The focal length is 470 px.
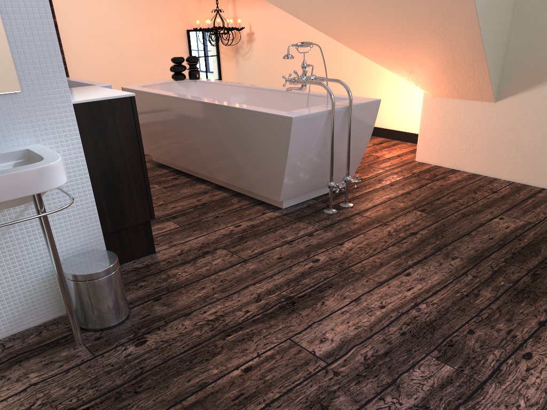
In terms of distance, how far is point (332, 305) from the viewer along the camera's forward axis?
2081 millimetres

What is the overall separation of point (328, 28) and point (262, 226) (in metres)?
1.93

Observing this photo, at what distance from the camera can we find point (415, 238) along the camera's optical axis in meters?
2.67

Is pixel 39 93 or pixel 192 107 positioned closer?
pixel 39 93

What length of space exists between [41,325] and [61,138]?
0.80m

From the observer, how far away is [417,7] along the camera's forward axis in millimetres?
3125

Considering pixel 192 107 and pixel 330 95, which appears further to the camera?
pixel 192 107

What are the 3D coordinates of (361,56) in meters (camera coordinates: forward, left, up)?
(4.80, -0.90, 1.70)

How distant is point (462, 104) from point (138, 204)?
2.57 m

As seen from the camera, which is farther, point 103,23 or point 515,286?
point 103,23

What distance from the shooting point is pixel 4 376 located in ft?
5.66

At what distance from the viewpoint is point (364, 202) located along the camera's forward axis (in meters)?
3.20

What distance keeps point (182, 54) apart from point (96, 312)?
4642mm

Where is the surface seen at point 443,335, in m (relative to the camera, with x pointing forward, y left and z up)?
(1.87, -0.67, -0.44)

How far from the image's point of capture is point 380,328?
6.29 feet

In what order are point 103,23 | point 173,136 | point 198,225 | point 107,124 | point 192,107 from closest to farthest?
point 107,124 → point 198,225 → point 192,107 → point 173,136 → point 103,23

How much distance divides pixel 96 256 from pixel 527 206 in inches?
103

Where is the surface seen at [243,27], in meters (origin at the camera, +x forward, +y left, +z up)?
(5.98, 0.38, 2.48)

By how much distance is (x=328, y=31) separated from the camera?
3.86 m

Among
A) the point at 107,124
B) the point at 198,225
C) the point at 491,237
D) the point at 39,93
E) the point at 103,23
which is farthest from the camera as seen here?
the point at 103,23

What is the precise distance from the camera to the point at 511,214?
2.94 metres

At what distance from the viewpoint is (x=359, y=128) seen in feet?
10.1

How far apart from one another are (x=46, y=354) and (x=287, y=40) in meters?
4.63
